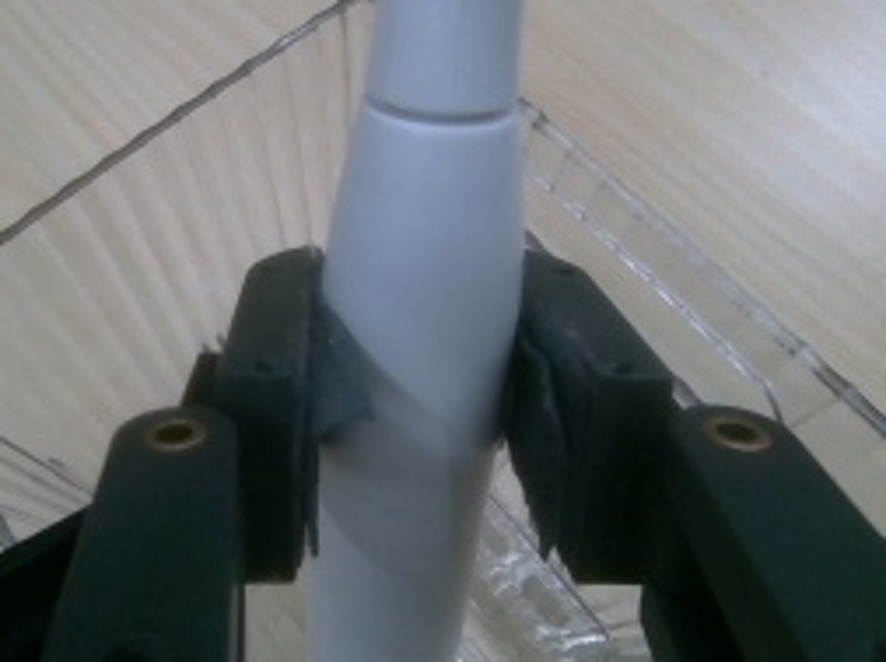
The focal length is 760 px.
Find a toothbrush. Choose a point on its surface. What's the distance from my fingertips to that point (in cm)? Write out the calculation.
Where the fingertips would meet: at (398, 303), depth ≈ 11.2 cm
Toothbrush: at (425, 253), depth ≈ 8.2 cm
Forward = object depth - fingertip depth = 8.2 - 11.2 = -3.0 cm
Right of the fingertips ≈ 0.1 cm
Down from the fingertips ≈ -0.7 cm
Distance = √(forward² + right² + down²) = √((-3.0)² + 0.1² + (-0.7)²) = 3.1 cm
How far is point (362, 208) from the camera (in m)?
0.08
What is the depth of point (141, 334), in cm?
21.4
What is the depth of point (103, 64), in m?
0.26
